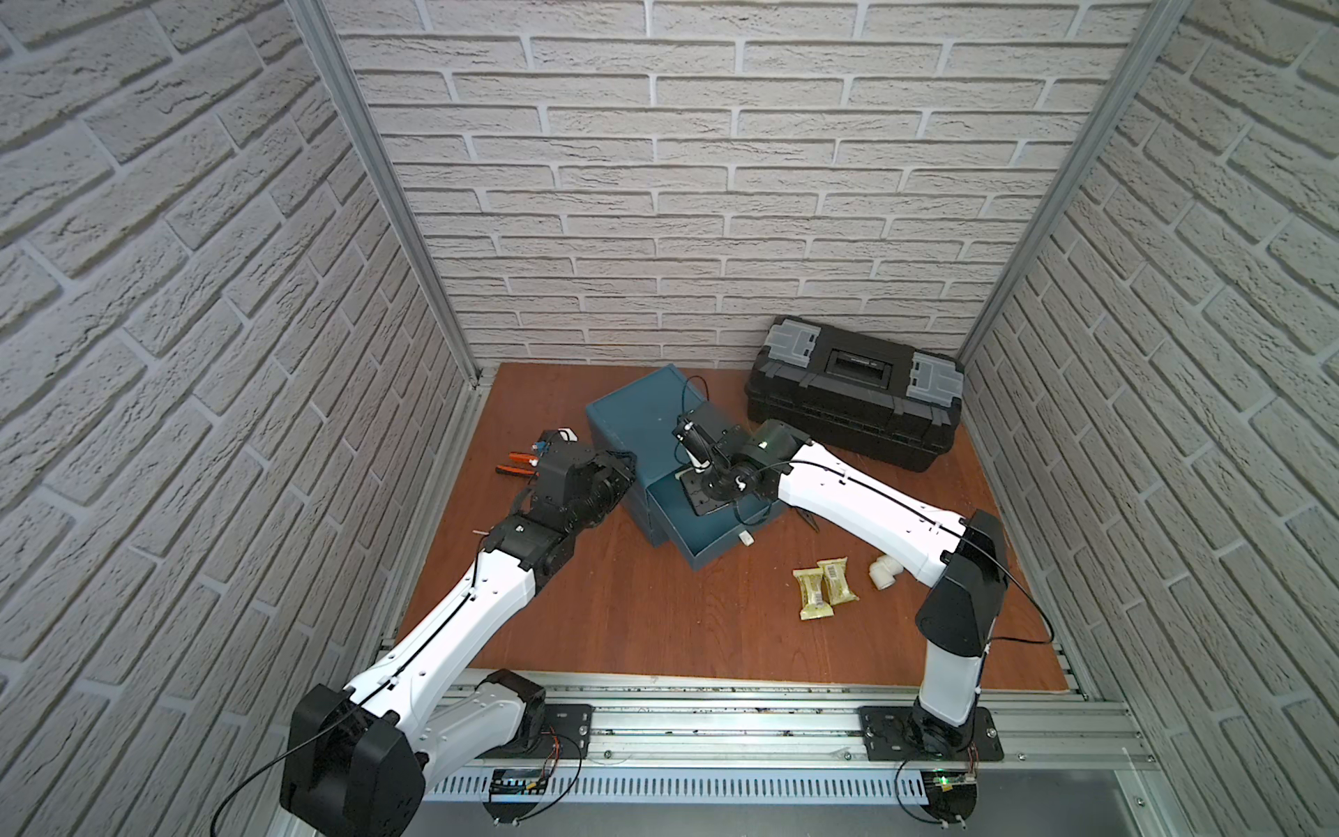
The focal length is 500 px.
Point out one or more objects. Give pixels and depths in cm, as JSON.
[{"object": "black plastic toolbox", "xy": [862, 393], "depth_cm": 97.0}]
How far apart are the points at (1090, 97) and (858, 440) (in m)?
0.661
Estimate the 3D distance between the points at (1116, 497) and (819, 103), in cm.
78.0
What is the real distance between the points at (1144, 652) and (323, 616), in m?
1.232
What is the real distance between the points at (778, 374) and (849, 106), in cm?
46.2
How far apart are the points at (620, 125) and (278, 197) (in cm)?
50.1
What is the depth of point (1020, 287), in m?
1.025
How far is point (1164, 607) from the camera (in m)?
0.714
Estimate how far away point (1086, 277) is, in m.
0.857
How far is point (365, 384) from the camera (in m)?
0.856
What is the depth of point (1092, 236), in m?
0.846
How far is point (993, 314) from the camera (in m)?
1.095
